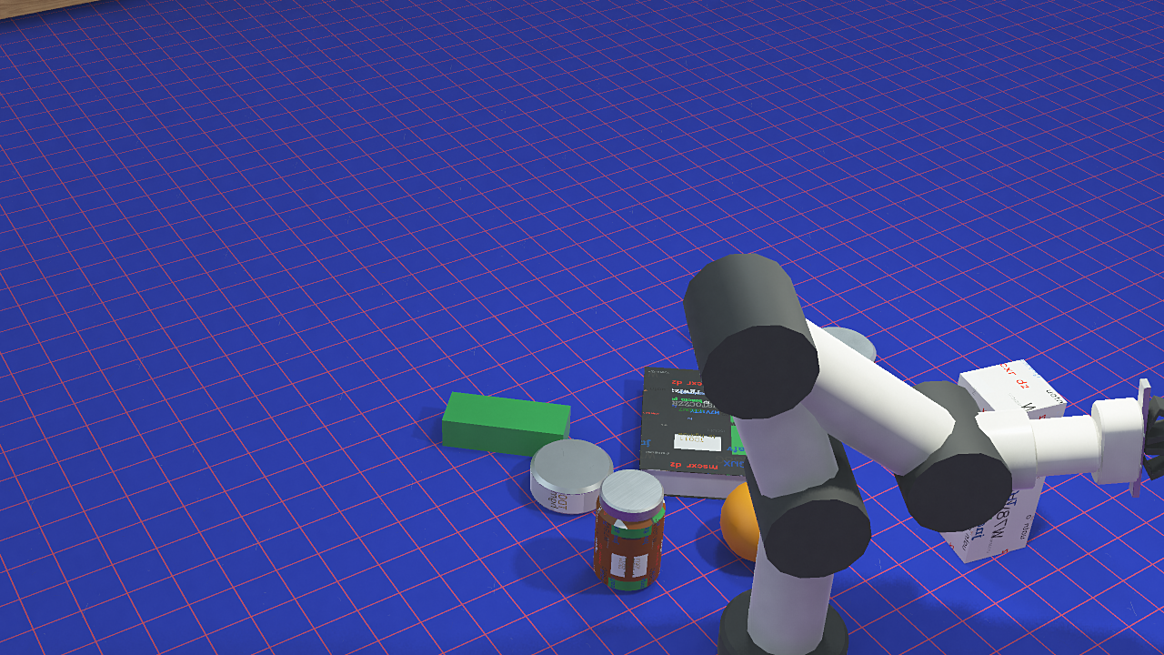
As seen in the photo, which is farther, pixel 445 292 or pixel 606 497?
pixel 445 292

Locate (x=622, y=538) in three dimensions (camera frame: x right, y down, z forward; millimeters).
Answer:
(37, 194, 1337)

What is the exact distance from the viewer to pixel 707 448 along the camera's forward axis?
150.5 centimetres

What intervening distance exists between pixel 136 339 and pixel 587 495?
59.3 centimetres

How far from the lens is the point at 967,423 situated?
1.201 m

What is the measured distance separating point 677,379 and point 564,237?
14.53 inches

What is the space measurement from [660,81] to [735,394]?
1.282 metres

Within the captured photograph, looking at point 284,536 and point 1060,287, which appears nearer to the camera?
point 284,536

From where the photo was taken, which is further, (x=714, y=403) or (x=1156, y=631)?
(x=1156, y=631)

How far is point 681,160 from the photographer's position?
81.76 inches

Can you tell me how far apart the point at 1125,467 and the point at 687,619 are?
415 millimetres

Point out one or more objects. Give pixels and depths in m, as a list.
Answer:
- can [568, 475]: 1.464 m
- book [687, 438]: 1.518 m

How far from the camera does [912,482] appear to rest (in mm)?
1186

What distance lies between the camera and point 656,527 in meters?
1.341

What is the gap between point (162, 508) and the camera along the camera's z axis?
1.455m

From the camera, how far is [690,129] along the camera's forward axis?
215.5cm

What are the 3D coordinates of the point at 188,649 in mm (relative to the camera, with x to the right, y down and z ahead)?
(-355, 290, 1308)

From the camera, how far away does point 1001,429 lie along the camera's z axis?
3.944ft
